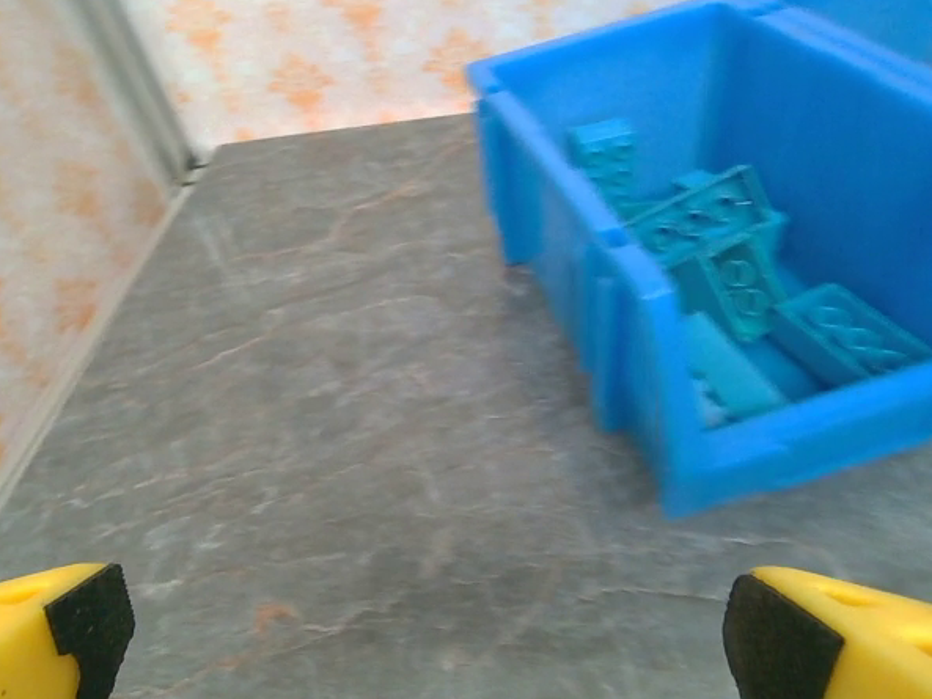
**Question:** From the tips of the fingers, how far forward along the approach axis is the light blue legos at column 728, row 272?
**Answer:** about 23.4 centimetres

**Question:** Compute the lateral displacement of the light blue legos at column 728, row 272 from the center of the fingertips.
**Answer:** right: 15.0 centimetres

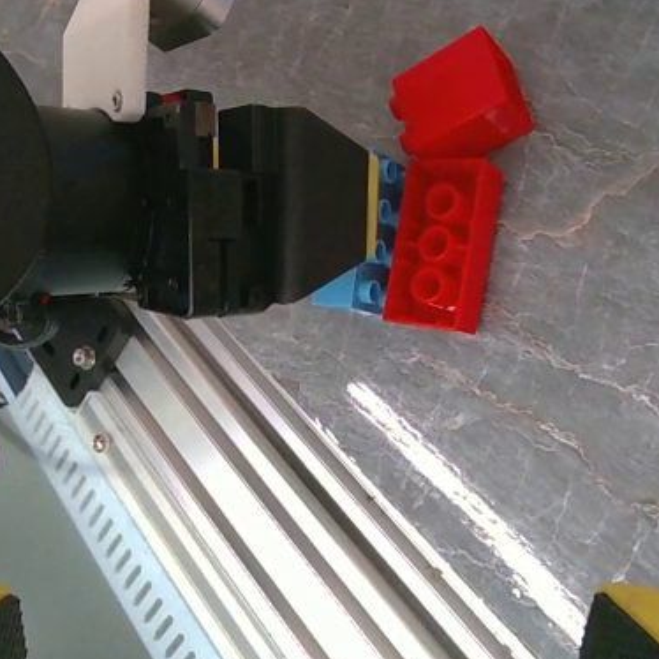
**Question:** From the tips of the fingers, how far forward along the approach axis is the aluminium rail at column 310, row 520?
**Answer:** about 17.7 centimetres

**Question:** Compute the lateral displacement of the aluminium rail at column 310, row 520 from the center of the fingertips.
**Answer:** right: 0.5 centimetres

